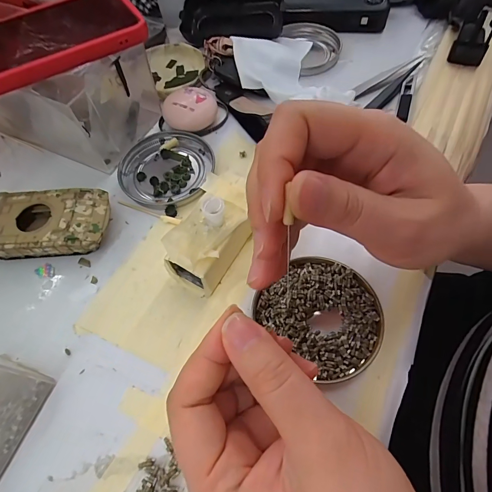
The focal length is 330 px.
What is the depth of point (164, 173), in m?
0.28
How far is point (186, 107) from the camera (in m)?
0.29
